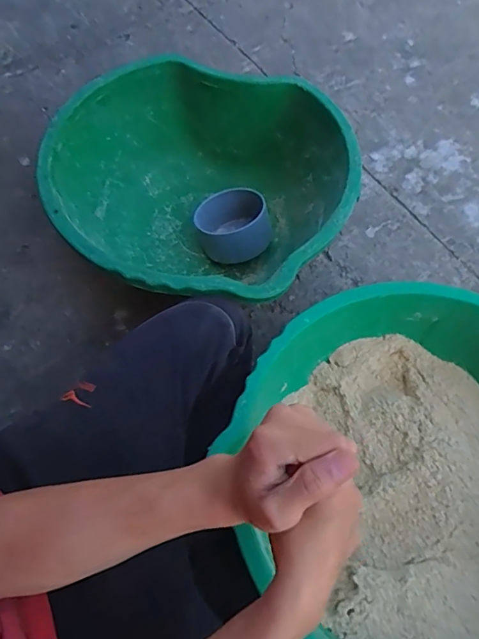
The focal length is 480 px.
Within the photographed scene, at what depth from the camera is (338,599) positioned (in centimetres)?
53.8

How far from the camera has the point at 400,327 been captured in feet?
2.22

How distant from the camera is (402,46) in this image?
1156 millimetres

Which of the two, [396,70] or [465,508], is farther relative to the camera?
[396,70]

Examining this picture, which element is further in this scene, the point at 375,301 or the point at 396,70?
the point at 396,70

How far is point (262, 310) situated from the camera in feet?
2.67

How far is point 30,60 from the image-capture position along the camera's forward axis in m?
1.09

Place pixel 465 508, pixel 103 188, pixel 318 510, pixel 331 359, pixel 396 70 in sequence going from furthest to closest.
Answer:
pixel 396 70
pixel 103 188
pixel 331 359
pixel 465 508
pixel 318 510

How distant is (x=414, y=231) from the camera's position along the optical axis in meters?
0.91

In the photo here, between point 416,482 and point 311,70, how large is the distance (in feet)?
2.99

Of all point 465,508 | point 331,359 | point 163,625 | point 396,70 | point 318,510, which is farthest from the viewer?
point 396,70

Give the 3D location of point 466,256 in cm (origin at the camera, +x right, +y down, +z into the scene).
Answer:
(41.2, -11.4, 87.9)

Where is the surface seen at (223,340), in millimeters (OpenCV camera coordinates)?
(-18, 25, 567)

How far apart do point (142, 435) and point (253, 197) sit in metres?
0.46

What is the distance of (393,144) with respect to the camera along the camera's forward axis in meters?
1.01

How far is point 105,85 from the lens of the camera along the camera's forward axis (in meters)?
0.78

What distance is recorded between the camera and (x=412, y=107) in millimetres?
1068

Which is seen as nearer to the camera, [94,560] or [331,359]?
[94,560]

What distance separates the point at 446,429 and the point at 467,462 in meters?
0.04

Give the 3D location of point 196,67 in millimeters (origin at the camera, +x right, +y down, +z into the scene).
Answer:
(-70, -410, 789)

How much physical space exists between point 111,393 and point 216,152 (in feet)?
1.79

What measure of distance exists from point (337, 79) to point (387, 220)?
1.308 ft

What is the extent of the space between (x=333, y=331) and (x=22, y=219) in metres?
0.60
